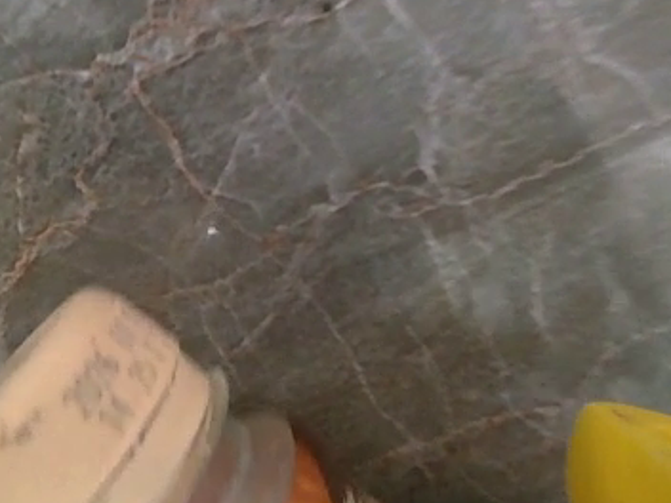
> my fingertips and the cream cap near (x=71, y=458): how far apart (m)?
0.026 m
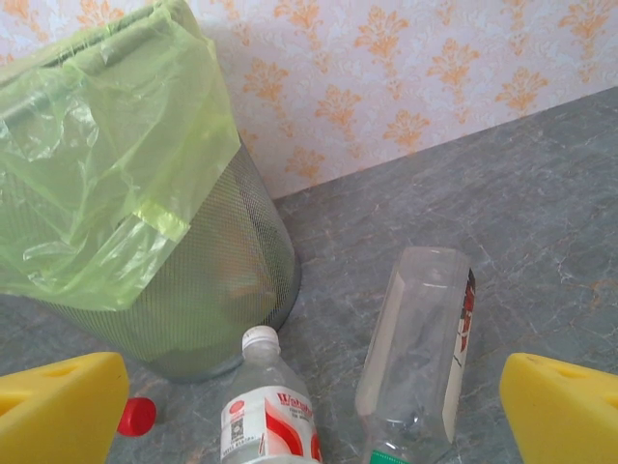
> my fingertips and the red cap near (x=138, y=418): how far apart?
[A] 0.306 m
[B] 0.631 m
[A]
